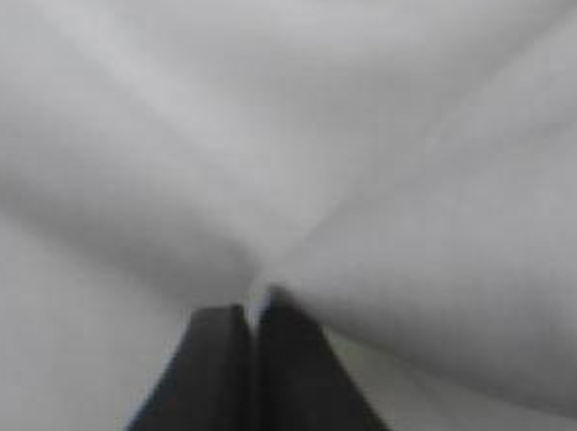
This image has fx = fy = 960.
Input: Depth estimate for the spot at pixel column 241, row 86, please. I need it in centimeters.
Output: 21.3 centimeters
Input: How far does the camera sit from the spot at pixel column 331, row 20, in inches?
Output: 8.2 inches
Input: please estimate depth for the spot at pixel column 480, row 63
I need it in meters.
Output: 0.202 meters
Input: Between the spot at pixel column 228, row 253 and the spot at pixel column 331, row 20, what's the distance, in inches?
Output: 2.2 inches
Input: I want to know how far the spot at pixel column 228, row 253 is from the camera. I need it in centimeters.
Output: 21.2 centimeters
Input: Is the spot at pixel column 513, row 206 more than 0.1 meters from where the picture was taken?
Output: yes
